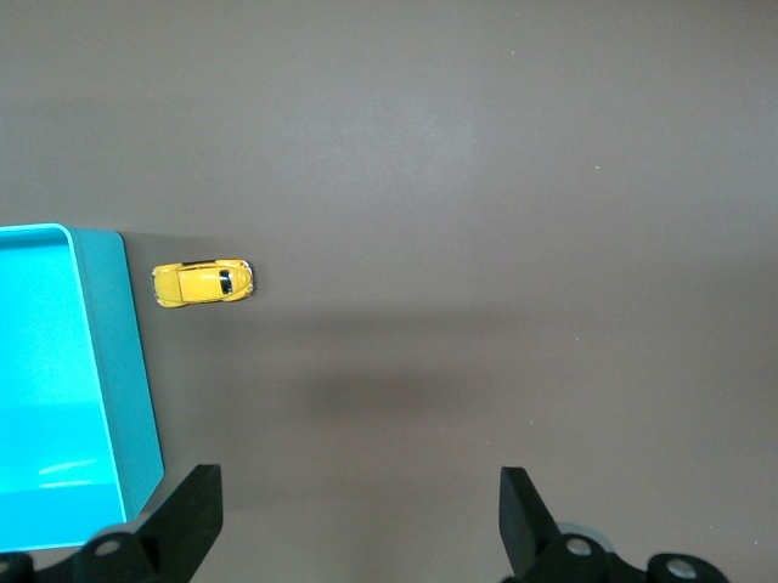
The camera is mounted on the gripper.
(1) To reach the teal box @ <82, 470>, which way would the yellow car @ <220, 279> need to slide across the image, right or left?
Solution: left
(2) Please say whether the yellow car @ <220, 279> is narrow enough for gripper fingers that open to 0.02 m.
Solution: no
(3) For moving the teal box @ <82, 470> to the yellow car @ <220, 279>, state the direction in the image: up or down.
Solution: up
